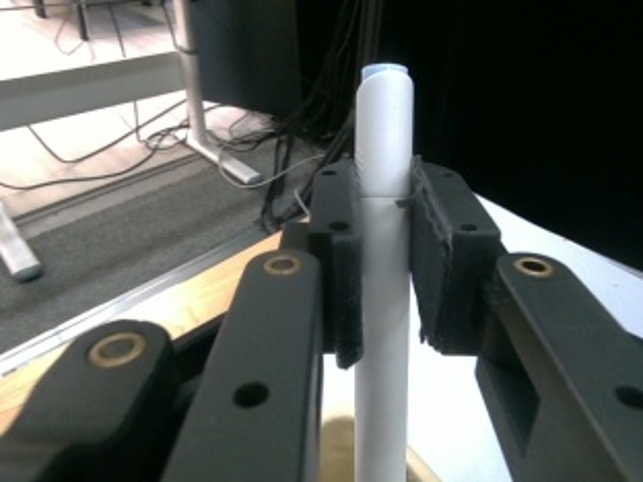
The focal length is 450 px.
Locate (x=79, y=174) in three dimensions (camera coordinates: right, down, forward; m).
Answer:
(-0.856, -0.238, 1.644)

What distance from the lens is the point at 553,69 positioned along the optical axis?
41.00 inches

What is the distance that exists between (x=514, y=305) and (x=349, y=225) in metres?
0.034

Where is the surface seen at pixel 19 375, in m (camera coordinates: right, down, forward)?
(-0.214, 0.096, 0.331)

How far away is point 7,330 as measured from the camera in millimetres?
1104

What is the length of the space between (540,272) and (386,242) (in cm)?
3.7

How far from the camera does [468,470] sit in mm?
266

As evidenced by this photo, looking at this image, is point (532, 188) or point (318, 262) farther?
point (532, 188)

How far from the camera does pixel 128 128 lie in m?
1.935

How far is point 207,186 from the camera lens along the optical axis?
1.640 metres

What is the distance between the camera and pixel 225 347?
0.062 meters

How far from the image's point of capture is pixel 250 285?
0.075 metres

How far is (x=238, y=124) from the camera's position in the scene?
6.583 ft

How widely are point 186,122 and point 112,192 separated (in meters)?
0.535

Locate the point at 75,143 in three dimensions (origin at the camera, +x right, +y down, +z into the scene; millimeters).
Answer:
(-961, -383, 1814)

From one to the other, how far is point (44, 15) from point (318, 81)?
1778 mm

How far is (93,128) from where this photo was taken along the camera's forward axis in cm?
191.5

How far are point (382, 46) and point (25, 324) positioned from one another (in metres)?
1.238

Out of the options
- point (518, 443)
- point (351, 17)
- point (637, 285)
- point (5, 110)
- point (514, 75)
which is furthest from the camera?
point (351, 17)

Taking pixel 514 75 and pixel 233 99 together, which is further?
pixel 233 99

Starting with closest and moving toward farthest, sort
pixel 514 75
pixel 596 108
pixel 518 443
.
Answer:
pixel 518 443 → pixel 596 108 → pixel 514 75

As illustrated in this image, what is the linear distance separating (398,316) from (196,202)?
4.986ft
